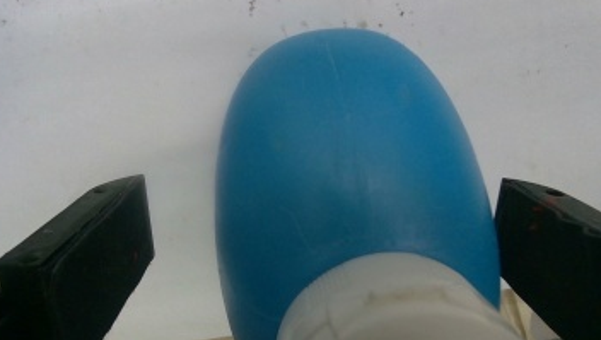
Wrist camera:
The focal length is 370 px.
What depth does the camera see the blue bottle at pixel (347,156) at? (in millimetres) I'd estimate 75 millimetres.
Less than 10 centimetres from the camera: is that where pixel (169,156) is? nope
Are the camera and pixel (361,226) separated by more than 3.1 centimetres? yep
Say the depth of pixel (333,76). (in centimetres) Around 8.6 centimetres.
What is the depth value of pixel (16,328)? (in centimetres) About 5.9 centimetres.
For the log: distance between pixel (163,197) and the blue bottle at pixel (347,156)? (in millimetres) Looks like 195 millimetres.
